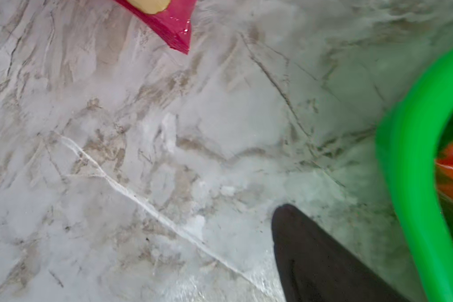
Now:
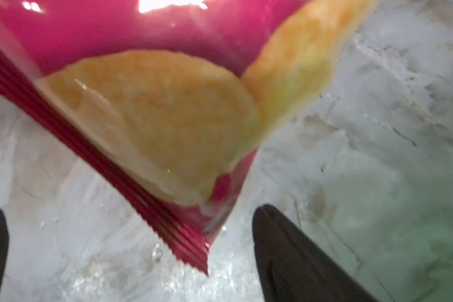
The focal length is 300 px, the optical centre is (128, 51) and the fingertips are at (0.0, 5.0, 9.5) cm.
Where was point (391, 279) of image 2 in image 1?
[307, 64]
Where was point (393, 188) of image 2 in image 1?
[294, 15]
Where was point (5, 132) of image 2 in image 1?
[89, 35]
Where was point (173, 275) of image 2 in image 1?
[184, 89]
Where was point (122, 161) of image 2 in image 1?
out of view
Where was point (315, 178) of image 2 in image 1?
[249, 20]
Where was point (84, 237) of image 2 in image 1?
[135, 79]
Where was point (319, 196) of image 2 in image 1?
[254, 28]
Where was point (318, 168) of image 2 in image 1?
[249, 14]
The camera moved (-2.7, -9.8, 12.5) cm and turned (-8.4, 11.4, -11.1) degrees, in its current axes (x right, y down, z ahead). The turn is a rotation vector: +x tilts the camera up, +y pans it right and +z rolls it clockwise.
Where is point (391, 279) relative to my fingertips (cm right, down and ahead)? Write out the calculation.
In image 1: (307, 64)
Lens distortion: small
Without the rotation = (307, 64) rotated by (8.4, -11.4, 11.1) degrees = (233, 47)
Disparity in y = 47 - 279 = -232 px
Pixels from centre = 47 - 51 = -4 px
Depth = (focal length · move down - pixels from centre · move ahead) / disparity = (300 · (-9.8) - (-4) · 12.5) / (-232) = (-2940 - (-50)) / (-232) = -2890 / (-232) = 12.5 cm
Right of the camera ≈ 11.0 cm
Down from the camera ≈ 8.9 cm
From the fingertips = (right, down, depth) - fingertips = (11.0, 8.9, 12.5) - (0.0, 5.0, 9.5) = (11.0, 3.9, 3.0) cm
Between the fingers? no
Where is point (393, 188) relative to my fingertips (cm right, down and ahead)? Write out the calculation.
In image 1: (294, 15)
Lens distortion: small
Without the rotation = (294, 15) rotated by (8.4, -11.4, 11.1) degrees = (233, 0)
Disparity in y = 0 - 188 = -188 px
Pixels from centre = 0 - 51 = -51 px
Depth = (focal length · move down - pixels from centre · move ahead) / disparity = (300 · (-9.8) - (-51) · 12.5) / (-188) = (-2940 - (-637.5)) / (-188) = -2302.5 / (-188) = 12.2 cm
Right of the camera ≈ 10.8 cm
Down from the camera ≈ 5.2 cm
From the fingertips = (right, down, depth) - fingertips = (10.8, 5.2, 12.2) - (0.0, 5.0, 9.5) = (10.8, 0.2, 2.7) cm
Between the fingers? no
